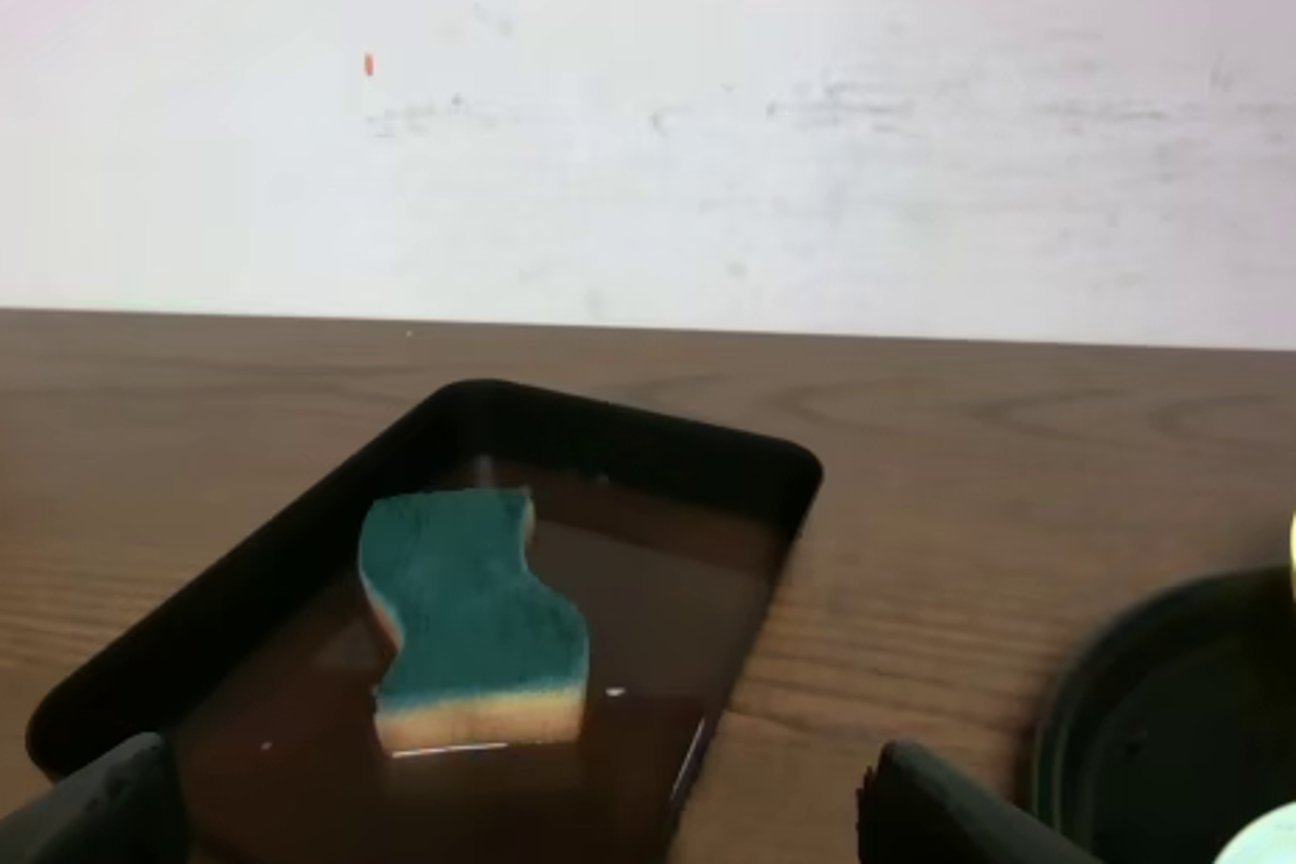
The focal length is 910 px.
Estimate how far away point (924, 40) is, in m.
0.487
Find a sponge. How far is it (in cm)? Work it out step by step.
Pixel: (475, 626)
Endpoints: (382, 626), (575, 610)
Size in the image = √((575 − 382)² + (626 − 610)²) = 194 px
Actual size ≈ 6.9 cm
Distance = focal length × actual size / size in the image = 910 × 6.9 / 194 = 32.4 cm
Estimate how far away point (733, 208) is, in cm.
54.8
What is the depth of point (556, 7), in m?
0.501
